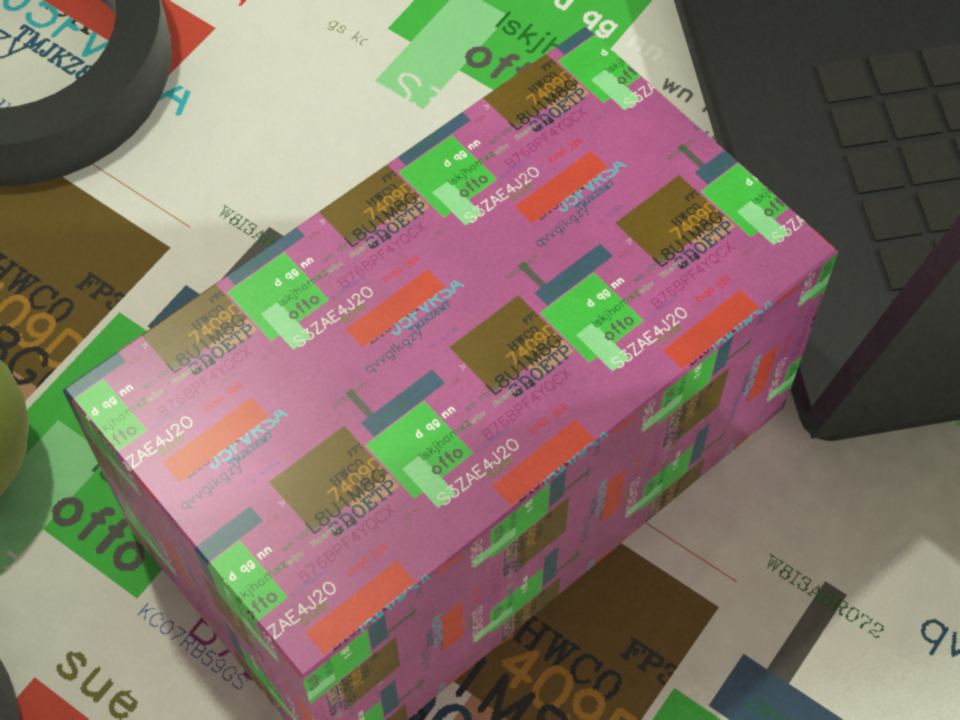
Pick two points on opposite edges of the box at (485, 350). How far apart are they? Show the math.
Real span ≈ 20.0 cm
Edge pixels: (185, 595), (727, 153)
Span in the image = √((727 - 185)² + (595 - 153)²) = 699 px
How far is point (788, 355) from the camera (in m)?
0.497
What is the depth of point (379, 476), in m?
0.424
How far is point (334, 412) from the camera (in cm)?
43.3
